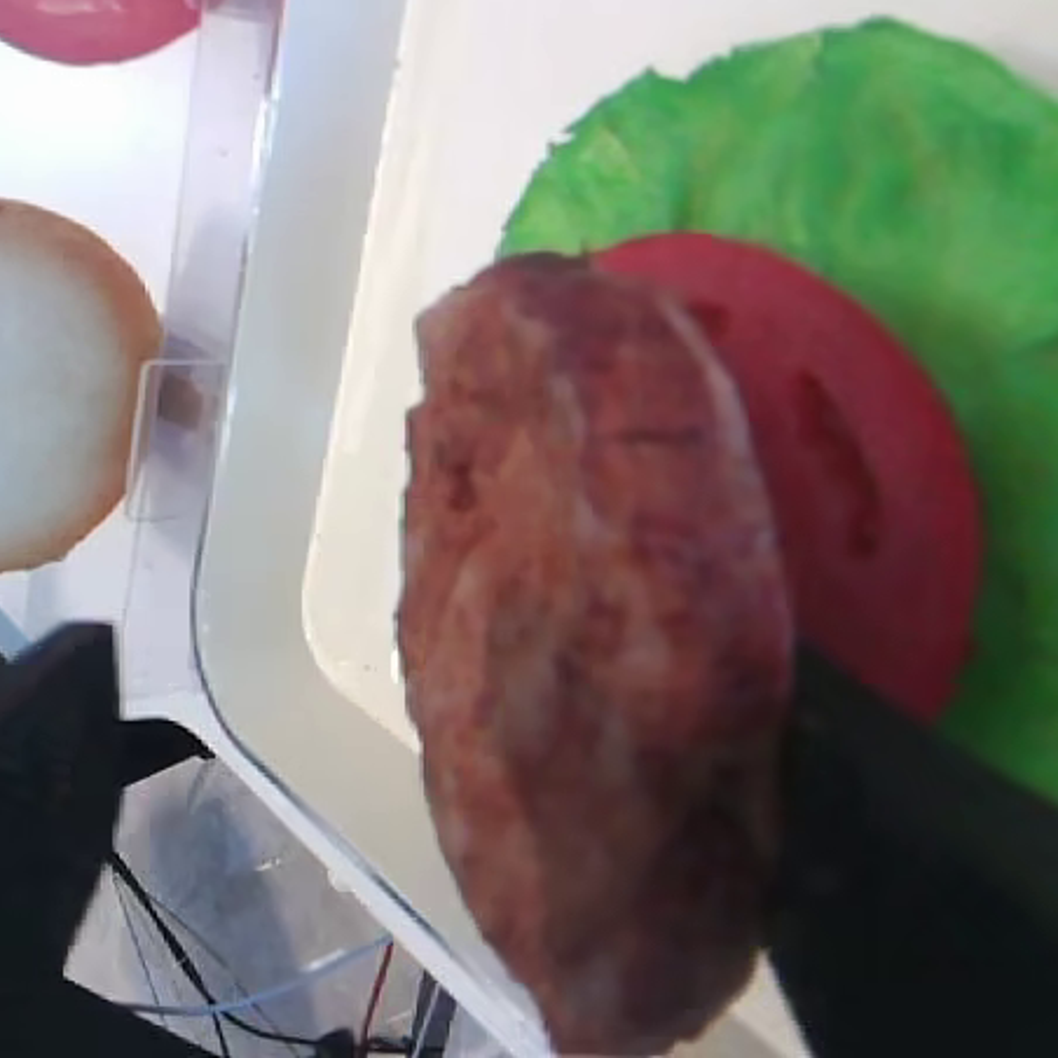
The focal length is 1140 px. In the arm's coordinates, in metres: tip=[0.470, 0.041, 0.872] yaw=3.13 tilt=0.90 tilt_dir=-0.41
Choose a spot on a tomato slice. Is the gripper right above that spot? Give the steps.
Tomato slice: at (869, 509)
Where the gripper would land: (813, 603)
Gap right in the image ≈ 0.025 m
Gap up in the image ≈ 0.019 m
Image right, in the arm's axes = (cos(yaw), sin(yaw)) = (cos(3.13), sin(3.13)) = (-1.000, 0.012)
Image up, in the arm's axes = (-sin(yaw), cos(yaw)) = (-0.012, -1.000)
Move = gap right × image right + gap up × image up = 0.025 × (-1.000, 0.012) + 0.019 × (-0.012, -1.000) = (-0.025, -0.019) m
New position = tip + move = (0.470, 0.041) + (-0.025, -0.019) = (0.445, 0.022) m
Distance to move = √((-0.025)² + (-0.019)²) = 0.031 m
Lined up (within 0.02 m)? 0.031 ≥ 0.02, so no
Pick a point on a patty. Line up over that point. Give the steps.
Patty: at (600, 663)
Where the gripper would land: (813, 603)
Gap right in the image ≈ 0.027 m (measured in the arm's xy plane; from this camera angle, the point appears left of the landing spot)
Gap up in the image ≈ 0.009 m (measured in the arm's xy plane; from this camera angle, the point appears below the landing spot)
Image right, in the arm's axes = (cos(yaw), sin(yaw)) = (cos(3.13), sin(3.13)) = (-1.000, 0.012)
Image up, in the arm's axes = (-sin(yaw), cos(yaw)) = (-0.012, -1.000)
Move = gap right × image right + gap up × image up = 0.027 × (-1.000, 0.012) + 0.009 × (-0.012, -1.000) = (-0.027, -0.009) m
New position = tip + move = (0.470, 0.041) + (-0.027, -0.009) = (0.443, 0.032) m
Distance to move = √((-0.027)² + (-0.009)²) = 0.028 m
Lined up to begin with (within 0.02 m)? 0.028 ≥ 0.02, so no
